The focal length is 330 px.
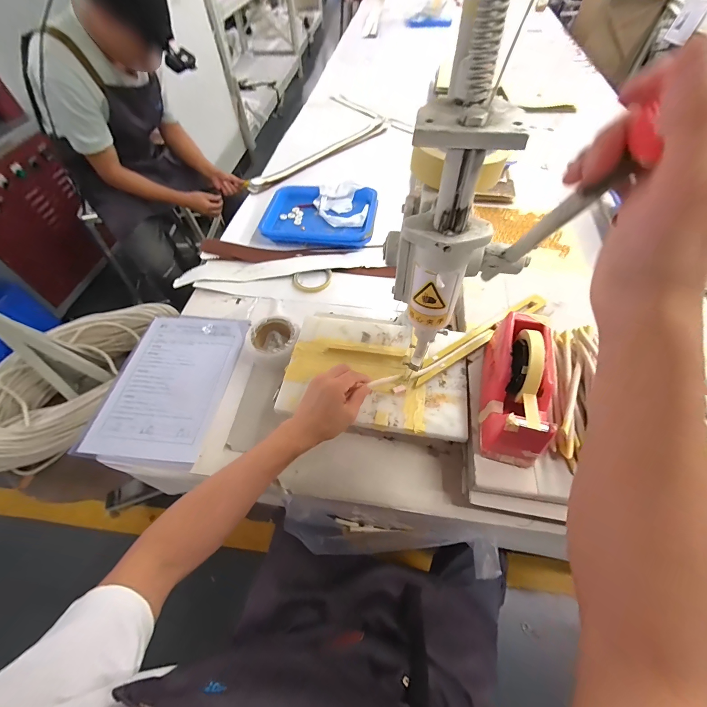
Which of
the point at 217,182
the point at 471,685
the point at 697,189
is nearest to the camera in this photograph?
the point at 697,189

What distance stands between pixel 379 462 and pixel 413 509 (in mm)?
83

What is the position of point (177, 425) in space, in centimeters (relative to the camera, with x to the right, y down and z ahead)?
(-30.0, 12.3, 55.5)

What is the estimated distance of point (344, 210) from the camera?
0.864 meters

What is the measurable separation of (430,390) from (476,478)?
0.142 m

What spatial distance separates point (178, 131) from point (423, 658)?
5.130 feet

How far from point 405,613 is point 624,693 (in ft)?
1.474

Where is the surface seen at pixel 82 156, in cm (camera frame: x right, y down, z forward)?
(-82.3, -59.9, 98.9)

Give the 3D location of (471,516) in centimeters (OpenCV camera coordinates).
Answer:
(17.2, 23.6, 47.2)

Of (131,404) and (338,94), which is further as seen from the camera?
(338,94)

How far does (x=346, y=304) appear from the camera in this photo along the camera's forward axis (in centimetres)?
70.9

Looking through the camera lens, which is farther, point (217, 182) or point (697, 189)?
point (217, 182)

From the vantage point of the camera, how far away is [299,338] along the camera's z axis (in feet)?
1.928

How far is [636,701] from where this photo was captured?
191 mm

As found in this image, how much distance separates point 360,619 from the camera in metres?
0.531

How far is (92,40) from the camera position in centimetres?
87.7

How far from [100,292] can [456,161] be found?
1.844 metres

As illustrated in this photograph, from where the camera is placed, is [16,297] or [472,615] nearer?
[472,615]

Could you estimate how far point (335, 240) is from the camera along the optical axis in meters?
0.801

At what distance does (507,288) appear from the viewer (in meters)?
0.636

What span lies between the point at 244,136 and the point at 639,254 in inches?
96.33

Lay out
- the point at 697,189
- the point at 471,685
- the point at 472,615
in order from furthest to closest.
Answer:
the point at 472,615 → the point at 471,685 → the point at 697,189

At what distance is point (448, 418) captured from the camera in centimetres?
49.0
